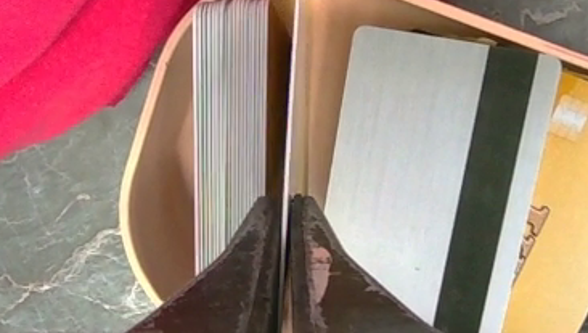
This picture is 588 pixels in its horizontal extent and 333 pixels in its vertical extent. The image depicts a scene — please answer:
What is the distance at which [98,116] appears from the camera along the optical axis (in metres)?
0.215

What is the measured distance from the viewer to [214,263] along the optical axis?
0.341 ft

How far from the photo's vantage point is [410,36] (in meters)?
0.180

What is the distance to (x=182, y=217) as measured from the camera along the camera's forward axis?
0.660ft

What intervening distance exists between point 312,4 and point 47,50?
6.9 cm

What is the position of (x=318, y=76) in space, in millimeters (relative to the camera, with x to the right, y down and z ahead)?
(7, -25, 192)

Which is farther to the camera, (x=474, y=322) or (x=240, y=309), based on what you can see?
(x=474, y=322)

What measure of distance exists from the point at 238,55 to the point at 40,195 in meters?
0.093

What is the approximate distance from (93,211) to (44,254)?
0.92 inches

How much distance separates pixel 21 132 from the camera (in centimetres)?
18.4

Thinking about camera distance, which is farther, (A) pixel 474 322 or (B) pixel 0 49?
(A) pixel 474 322

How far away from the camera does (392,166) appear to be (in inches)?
7.43

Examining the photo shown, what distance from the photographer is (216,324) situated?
8.2cm

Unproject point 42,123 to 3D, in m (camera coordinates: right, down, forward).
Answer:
(-0.067, -0.012, 0.184)

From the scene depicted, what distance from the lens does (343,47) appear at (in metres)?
0.188

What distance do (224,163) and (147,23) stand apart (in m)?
0.041

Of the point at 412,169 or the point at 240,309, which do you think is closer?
the point at 240,309
